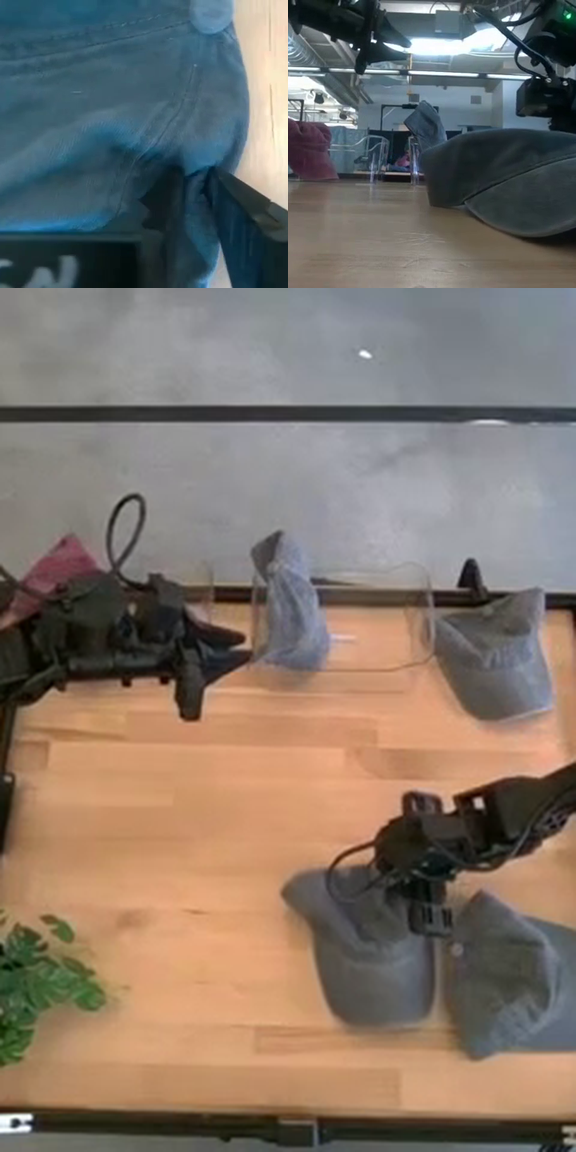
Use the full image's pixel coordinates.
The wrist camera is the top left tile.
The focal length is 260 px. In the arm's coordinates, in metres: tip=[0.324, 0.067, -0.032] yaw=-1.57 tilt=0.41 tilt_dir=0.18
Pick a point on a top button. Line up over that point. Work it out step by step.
Top button: at (211, 12)
Spot straight below the gripper: (195, 186)
Offset right in the picture ~ 0.006 m
Offset up in the picture ~ 0.067 m
Picture right, in the arm's axes = (cos(yaw), sin(yaw)) = (cos(-1.57), sin(-1.57)) = (0.001, -1.000)
Picture up, in the arm's axes = (-sin(yaw), cos(yaw)) = (1.000, 0.001)
Move = offset right * picture right + offset up * picture up = 0.006 * (0.001, -1.000) + 0.067 * (1.000, 0.001) = (0.067, -0.006) m
New position = tip + move = (0.324, 0.067) + (0.067, -0.006) = (0.391, 0.061) m
Length of the move = sqrt(0.067**2 + (-0.006)**2) = 0.067 m
Lined up before the move (within 0.02 m)? 0.067 >= 0.02, so no
